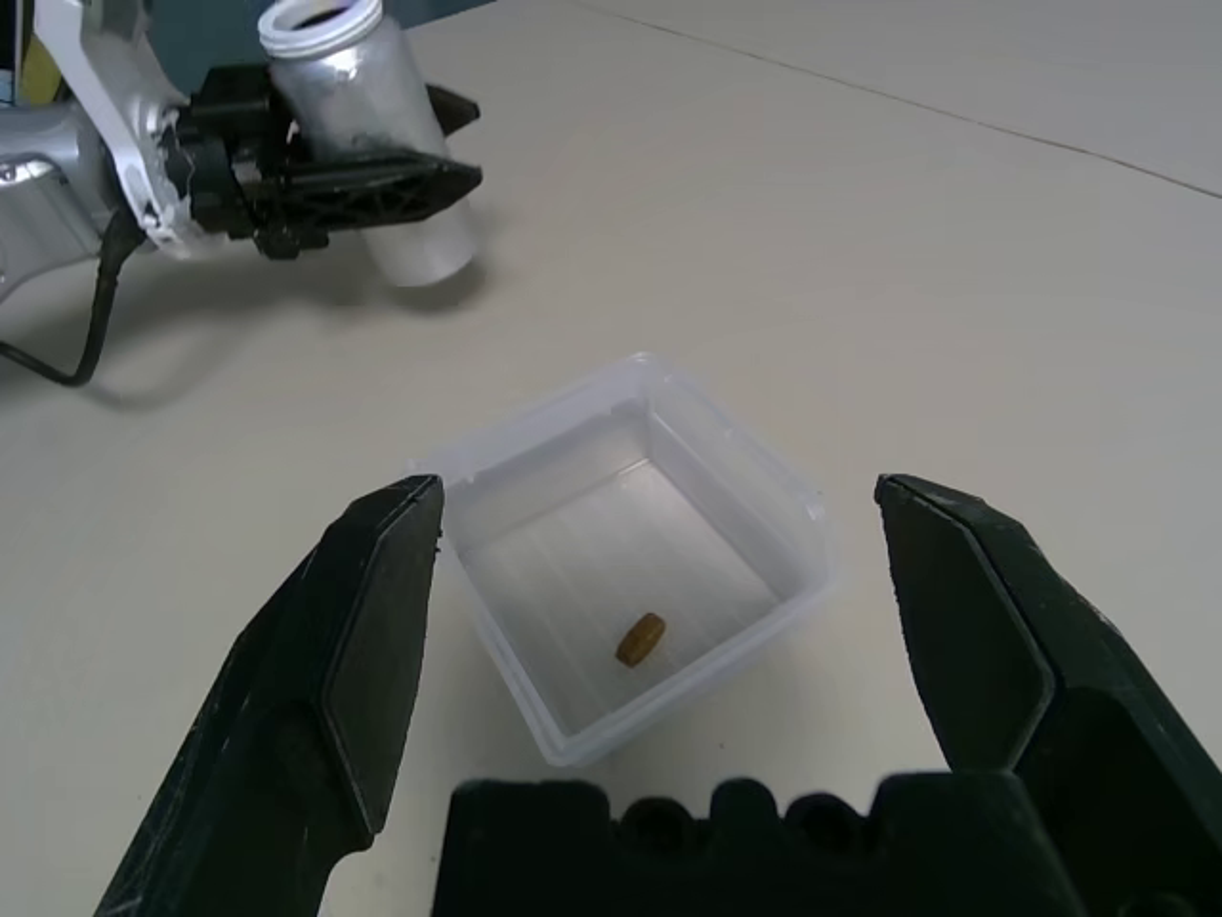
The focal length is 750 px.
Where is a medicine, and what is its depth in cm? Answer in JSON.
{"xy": [638, 640], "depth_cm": 23.6}
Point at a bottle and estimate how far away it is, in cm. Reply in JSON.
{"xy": [369, 130], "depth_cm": 29.2}
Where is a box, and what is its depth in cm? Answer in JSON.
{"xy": [638, 554], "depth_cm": 26.9}
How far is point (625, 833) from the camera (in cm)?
5.9
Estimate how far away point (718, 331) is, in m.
0.35
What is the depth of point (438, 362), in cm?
36.0
